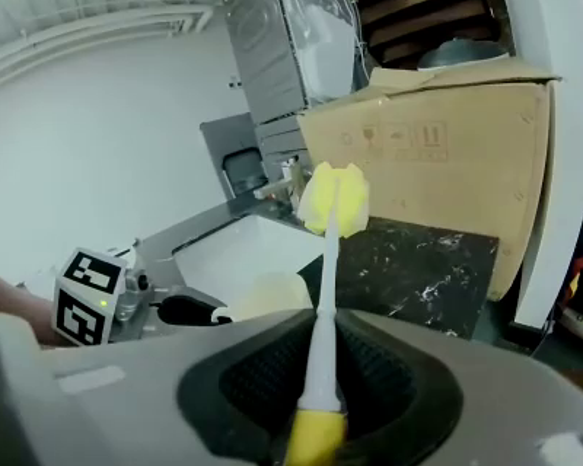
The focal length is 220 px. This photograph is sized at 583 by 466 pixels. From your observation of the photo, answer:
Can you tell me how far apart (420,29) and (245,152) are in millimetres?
2232

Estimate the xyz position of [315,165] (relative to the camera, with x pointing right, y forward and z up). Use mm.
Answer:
(63, 571, 183)

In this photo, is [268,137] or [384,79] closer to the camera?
[384,79]

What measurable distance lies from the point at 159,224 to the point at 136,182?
0.488 metres

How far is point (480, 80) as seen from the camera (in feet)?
0.559

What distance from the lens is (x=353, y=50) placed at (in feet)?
2.623

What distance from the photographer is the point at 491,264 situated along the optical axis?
25.0cm

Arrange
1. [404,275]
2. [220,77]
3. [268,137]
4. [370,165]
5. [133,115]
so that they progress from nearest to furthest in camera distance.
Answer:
[404,275] < [370,165] < [268,137] < [133,115] < [220,77]

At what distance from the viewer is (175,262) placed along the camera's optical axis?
59.0cm

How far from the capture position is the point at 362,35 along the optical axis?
843 millimetres

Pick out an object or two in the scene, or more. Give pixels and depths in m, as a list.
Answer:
- brush (321,326): 0.110 m

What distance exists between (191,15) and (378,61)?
2091 mm

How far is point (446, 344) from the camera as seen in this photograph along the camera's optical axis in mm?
60

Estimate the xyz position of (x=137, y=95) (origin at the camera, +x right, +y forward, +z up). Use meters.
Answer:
(-1.616, 1.777, 1.310)

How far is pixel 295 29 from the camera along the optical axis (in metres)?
0.673

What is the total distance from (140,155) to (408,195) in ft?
8.035

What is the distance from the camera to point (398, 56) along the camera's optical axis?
65.60 inches

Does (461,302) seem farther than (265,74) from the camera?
No
